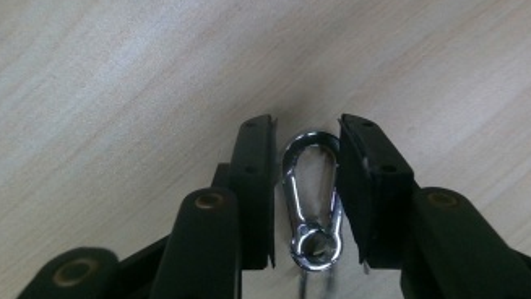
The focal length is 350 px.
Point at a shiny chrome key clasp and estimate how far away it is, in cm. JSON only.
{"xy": [317, 239], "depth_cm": 10.7}
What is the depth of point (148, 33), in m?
0.11
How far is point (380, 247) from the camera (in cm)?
7.2
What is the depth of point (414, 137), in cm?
12.3
